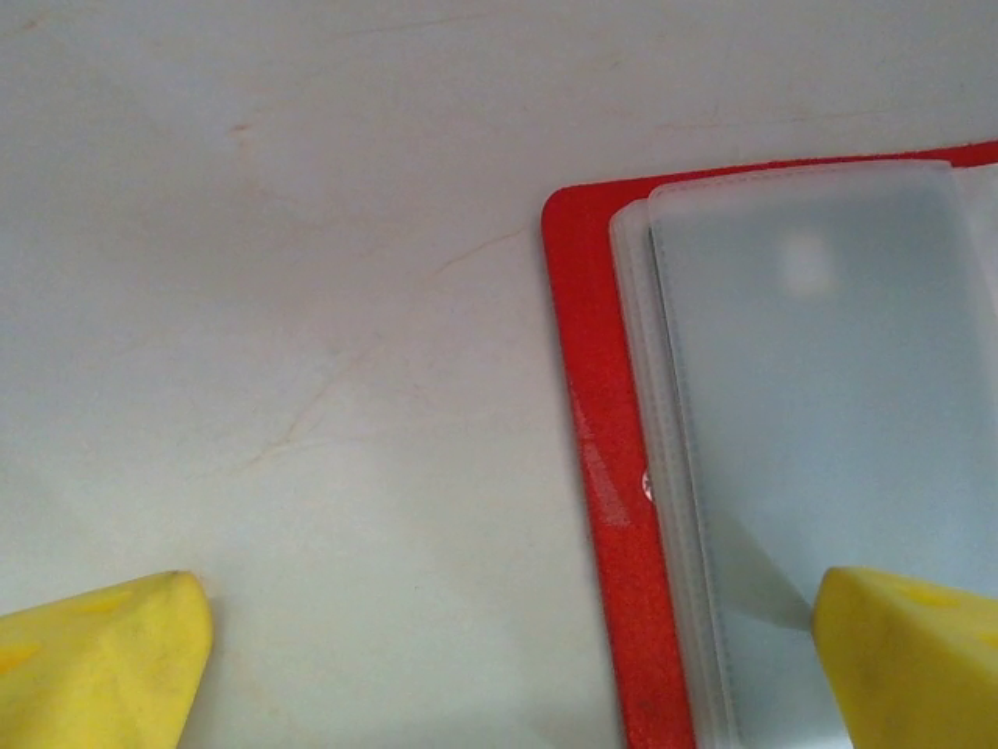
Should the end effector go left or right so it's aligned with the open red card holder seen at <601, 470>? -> right
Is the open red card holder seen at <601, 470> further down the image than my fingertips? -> no
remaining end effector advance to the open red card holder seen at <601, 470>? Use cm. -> 2
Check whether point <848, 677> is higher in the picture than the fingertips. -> no
